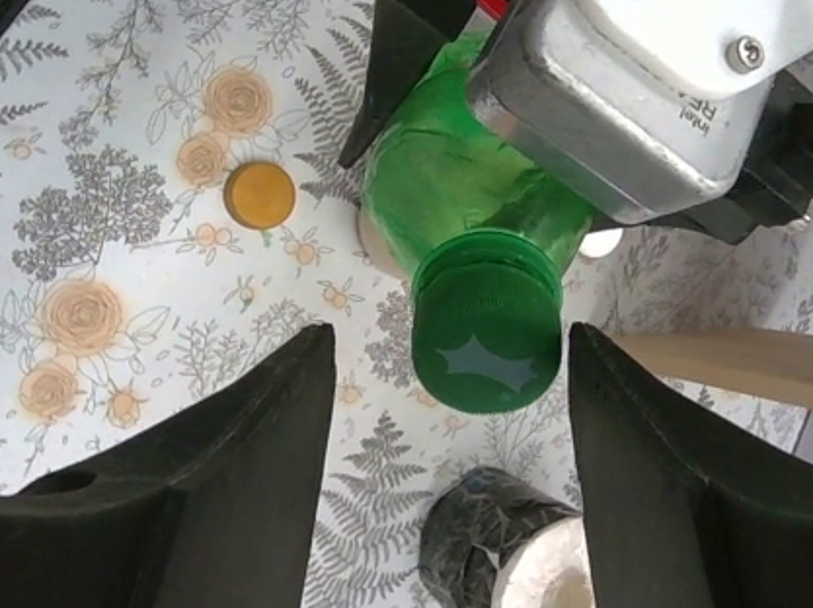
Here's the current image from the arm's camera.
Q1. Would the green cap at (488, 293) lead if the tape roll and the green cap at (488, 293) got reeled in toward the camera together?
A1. yes

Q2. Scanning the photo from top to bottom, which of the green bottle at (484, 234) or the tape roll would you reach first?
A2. the green bottle

